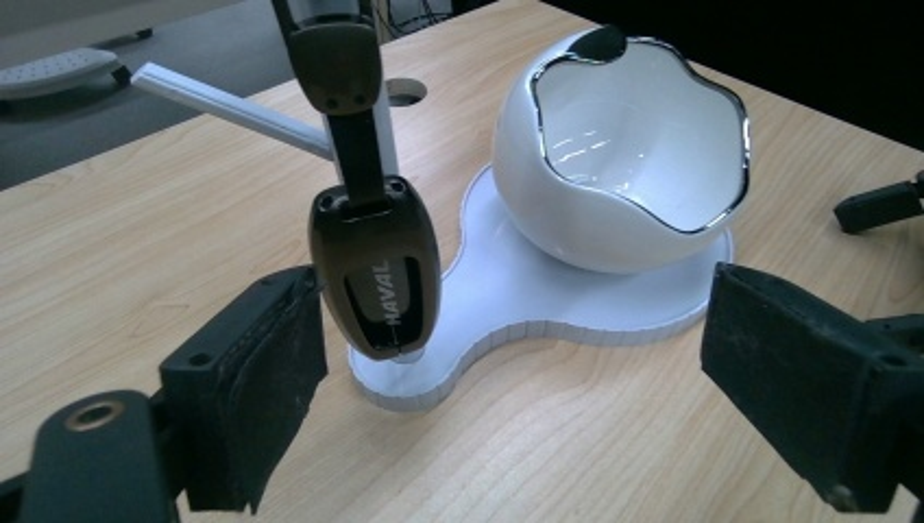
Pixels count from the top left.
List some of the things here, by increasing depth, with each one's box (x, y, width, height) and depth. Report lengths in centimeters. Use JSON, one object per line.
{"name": "black car key fob", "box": [309, 177, 131, 183], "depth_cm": 15.1}
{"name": "white display stand", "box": [349, 168, 383, 244], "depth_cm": 26.3}
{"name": "white ceramic bowl", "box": [493, 28, 257, 247], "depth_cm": 30.0}

